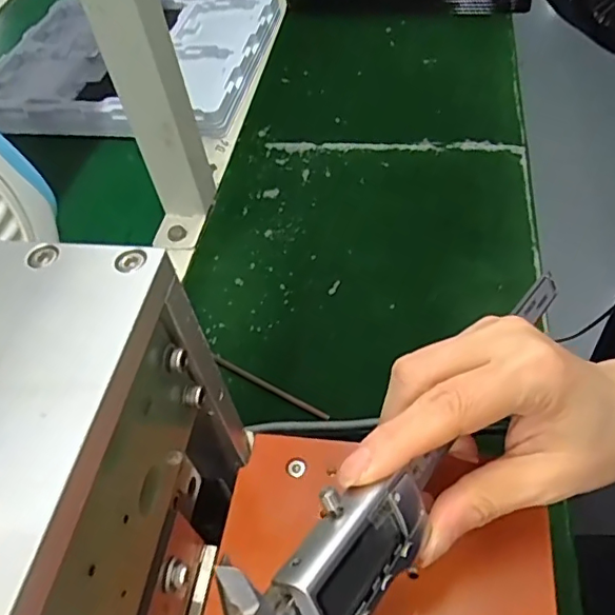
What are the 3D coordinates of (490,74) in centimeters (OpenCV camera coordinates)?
(20.9, -26.7, 66.3)

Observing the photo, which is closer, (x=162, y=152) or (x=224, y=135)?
(x=162, y=152)

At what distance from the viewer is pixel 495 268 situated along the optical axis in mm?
478

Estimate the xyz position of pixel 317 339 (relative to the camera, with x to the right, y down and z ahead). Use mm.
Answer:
(8, 24, 454)

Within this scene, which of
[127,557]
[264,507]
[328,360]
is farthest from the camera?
[328,360]

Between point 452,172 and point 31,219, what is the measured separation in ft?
1.204

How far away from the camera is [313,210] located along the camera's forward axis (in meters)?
0.544

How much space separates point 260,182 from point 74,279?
15.93 inches

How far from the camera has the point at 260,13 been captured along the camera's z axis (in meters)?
0.728

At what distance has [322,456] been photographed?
28.3cm

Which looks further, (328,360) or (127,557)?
(328,360)

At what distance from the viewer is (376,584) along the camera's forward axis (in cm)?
18.1

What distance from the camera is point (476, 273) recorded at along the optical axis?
479 millimetres

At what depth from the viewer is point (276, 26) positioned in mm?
755

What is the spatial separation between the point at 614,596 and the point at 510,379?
38.4cm

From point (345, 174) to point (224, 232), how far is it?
0.131 m

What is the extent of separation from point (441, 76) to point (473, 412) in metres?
0.570

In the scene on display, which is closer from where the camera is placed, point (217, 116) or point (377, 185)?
point (377, 185)

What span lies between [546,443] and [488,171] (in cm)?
39.1

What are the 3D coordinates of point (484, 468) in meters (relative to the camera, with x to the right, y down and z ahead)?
(0.066, 0.060, 0.220)

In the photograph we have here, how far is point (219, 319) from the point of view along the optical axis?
1.581 ft

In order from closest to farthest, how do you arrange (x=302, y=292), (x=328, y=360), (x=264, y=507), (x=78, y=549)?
(x=78, y=549), (x=264, y=507), (x=328, y=360), (x=302, y=292)

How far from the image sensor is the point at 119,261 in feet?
0.616
